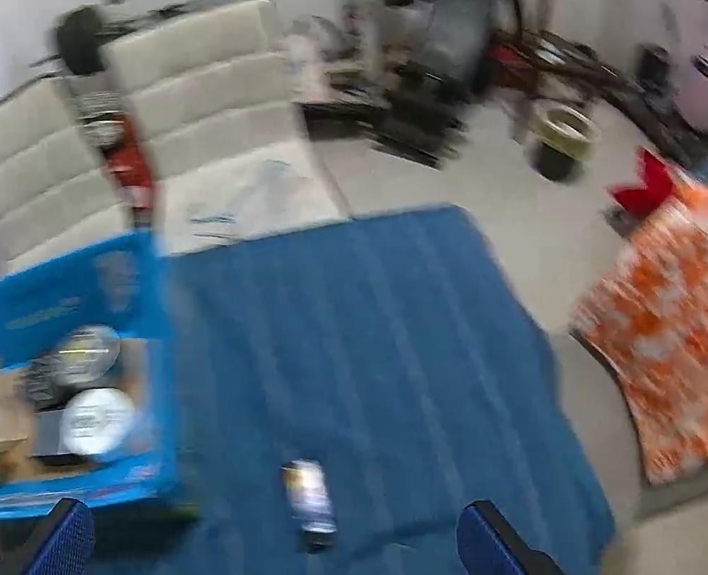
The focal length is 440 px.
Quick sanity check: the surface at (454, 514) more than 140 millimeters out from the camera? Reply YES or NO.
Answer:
YES
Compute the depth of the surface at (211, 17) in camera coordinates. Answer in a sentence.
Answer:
The surface at (211, 17) has a depth from the camera of 832 millimeters.
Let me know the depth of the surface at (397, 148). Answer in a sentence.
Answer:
The distance from the camera to the surface at (397, 148) is 1758 millimeters.
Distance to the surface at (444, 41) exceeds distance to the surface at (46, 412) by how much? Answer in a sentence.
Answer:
The extra depth of the surface at (444, 41) over the surface at (46, 412) is 1168 millimeters.
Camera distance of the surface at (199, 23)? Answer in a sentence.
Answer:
The photo places the surface at (199, 23) at a depth of 832 millimeters.
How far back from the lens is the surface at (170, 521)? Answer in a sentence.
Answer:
The surface at (170, 521) sits 322 millimeters from the camera.
